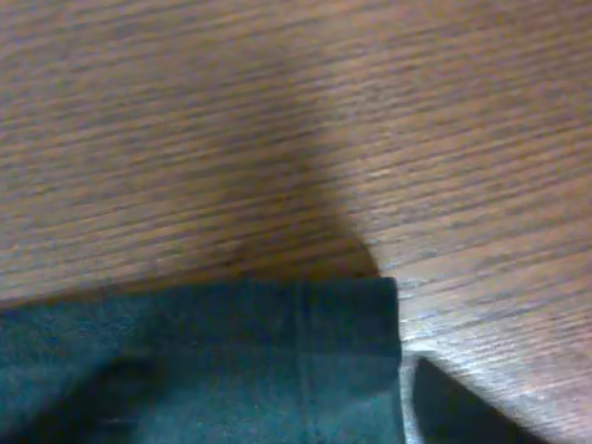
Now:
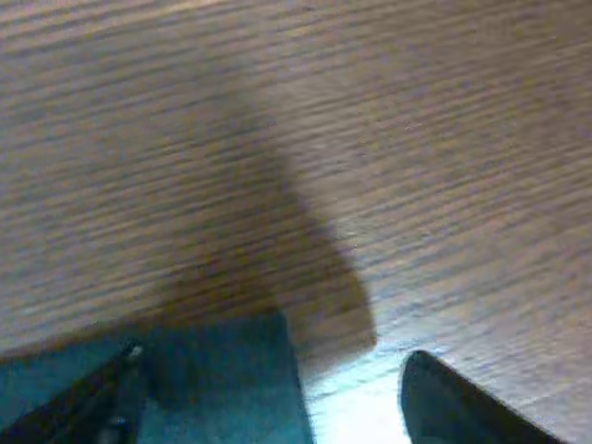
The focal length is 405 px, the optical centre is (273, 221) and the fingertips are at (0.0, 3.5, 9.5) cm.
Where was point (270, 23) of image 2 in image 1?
out of view
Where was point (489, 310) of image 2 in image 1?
[584, 269]
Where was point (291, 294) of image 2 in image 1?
[373, 235]
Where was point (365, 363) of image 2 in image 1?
[444, 313]
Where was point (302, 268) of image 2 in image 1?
[387, 208]
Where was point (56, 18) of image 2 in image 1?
out of view
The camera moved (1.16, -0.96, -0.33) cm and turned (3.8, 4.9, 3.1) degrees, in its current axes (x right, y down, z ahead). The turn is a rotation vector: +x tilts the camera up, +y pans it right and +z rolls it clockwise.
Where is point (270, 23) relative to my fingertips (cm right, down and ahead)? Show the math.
Same point in image 1: out of view, so can't triangulate
Depth by eye ≈ 10.1 cm
Right of the camera = (x − centre x) × depth ÷ focal length = (270 − 273) × 10.1 ÷ 405 = -0.1 cm
Down from the camera = (y − centre y) × depth ÷ focal length = (23 − 221) × 10.1 ÷ 405 = -4.9 cm
From the fingertips = (right, down, depth) − fingertips = (-0.1, -4.9, 10.1) − (0.0, 3.5, 9.5) = (-0.1, -8.4, 0.6) cm
Would the fingertips close on that exact spot? no
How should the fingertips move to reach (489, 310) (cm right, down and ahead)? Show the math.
Same point in image 1: (584, 269)
Lens distortion: small
Corrected for the turn = (584, 269) rotated by (-3.8, -4.9, -3.1) degrees = (537, 278)
Disparity in x = 537 − 489 = 48 px
Pixels from centre = 537 − 273 = 264 px
Depth = (focal length × move right − pixels from centre × move ahead) ÷ disparity = (405 × 1.16 − 264 × (-0.33)) ÷ 48 = (469.8 − (-87.12)) ÷ 48 = 556.92 ÷ 48 = 11.6 cm
Right of the camera = (x − centre x) × depth ÷ focal length = (489 − 273) × 11.6 ÷ 405 = 6.2 cm
Down from the camera = (y − centre y) × depth ÷ focal length = (310 − 221) × 11.6 ÷ 405 = 2.5 cm
From the fingertips = (right, down, depth) − fingertips = (6.2, 2.5, 11.6) − (0.0, 3.5, 9.5) = (6.2, -1.0, 2.1) cm
Would the fingertips close on that exact spot? no
